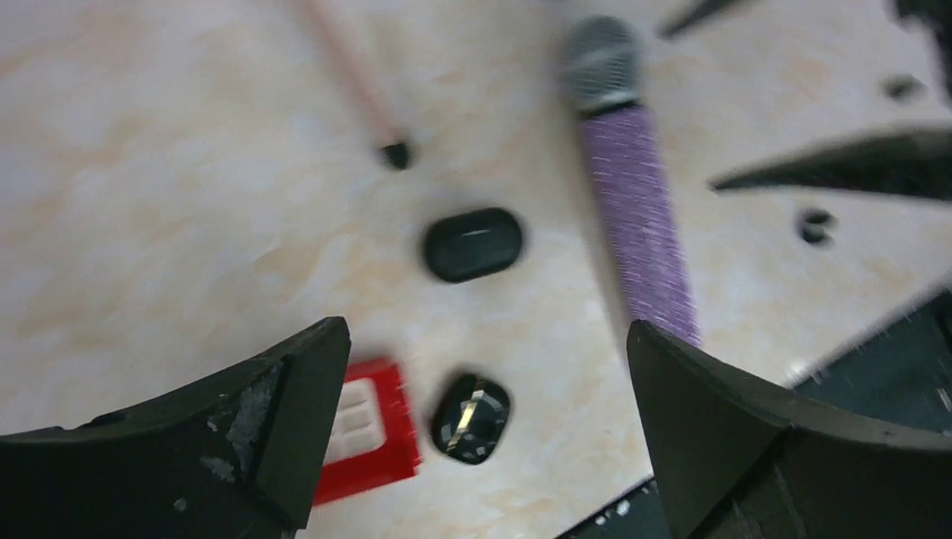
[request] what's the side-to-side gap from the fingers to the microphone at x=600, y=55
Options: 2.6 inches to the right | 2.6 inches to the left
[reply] 2.6 inches to the right
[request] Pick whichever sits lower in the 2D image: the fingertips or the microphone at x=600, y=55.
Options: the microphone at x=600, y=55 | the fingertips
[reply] the fingertips
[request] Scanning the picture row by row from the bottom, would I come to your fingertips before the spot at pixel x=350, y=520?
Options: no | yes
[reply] no
